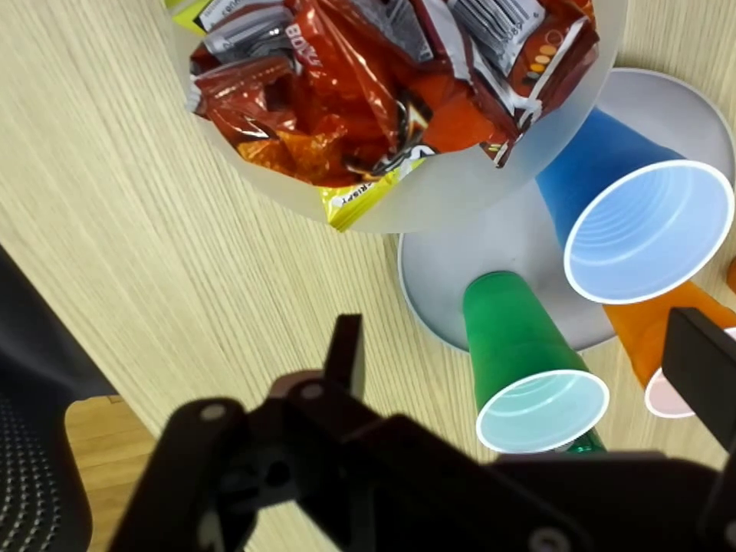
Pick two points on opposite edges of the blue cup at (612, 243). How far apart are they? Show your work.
Physical size ≈ 9.3 cm
Opposite edges: (586, 297), (661, 147)
Apparent size = √((661 − 586)² + (297 − 147)²) = 168 px
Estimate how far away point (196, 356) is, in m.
0.458
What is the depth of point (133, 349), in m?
0.444
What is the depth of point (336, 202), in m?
0.289
